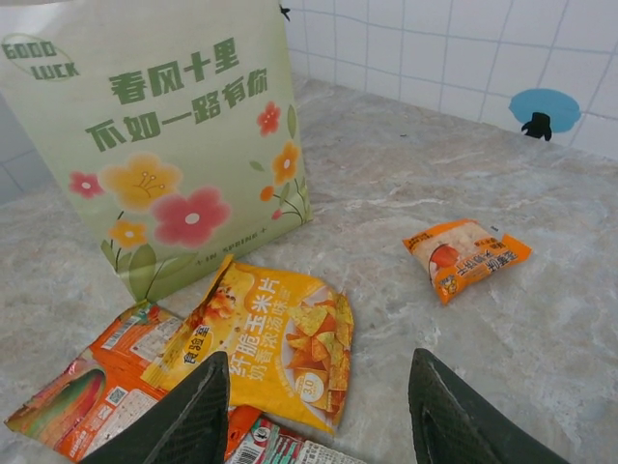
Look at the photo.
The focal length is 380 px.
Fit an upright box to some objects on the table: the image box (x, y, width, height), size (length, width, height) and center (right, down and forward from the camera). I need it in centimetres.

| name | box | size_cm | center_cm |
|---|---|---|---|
| small orange snack packet | [403, 219, 129, 85] | [9.8, 6.7, 2.6] | [14.9, 2.3, 36.2] |

